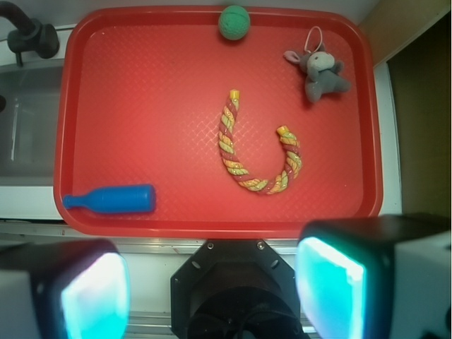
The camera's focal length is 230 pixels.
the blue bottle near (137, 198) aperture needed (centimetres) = 3.1
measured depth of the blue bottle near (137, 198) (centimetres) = 26.0
